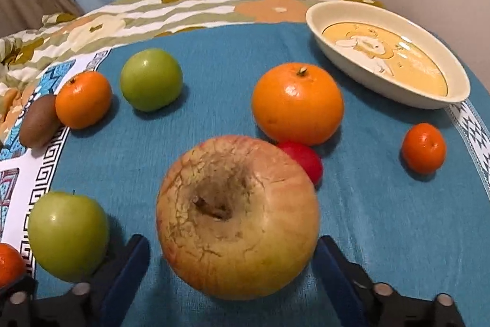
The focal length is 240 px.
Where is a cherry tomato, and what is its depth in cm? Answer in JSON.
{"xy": [301, 153], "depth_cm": 13.5}
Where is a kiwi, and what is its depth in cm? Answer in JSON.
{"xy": [39, 124], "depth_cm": 17.6}
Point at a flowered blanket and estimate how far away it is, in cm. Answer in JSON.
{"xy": [228, 1], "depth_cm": 71.1}
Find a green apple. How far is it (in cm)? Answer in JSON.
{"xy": [68, 226], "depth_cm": 10.3}
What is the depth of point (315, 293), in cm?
11.6
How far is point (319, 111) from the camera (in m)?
0.132
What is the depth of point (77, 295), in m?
0.062
